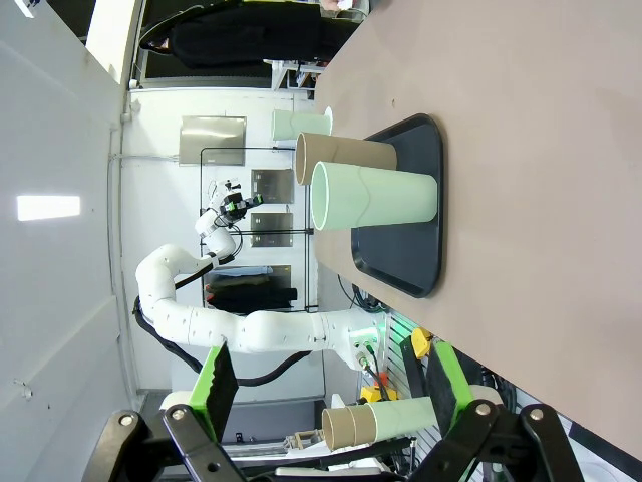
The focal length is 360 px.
farther from camera (pixel <77, 203> vs pixel <22, 254>): pixel <77, 203>
distance pixel <122, 173> to pixel <420, 113> (centimetres): 430
distance between pixel <569, 409> and pixel <218, 290> (centimetres): 405
measured distance pixel <312, 94> to pixel <22, 254> (centimetres): 356
closest between pixel <420, 113> and pixel <312, 94>: pixel <420, 113>
estimated depth of pixel <122, 173> (centimetres): 386
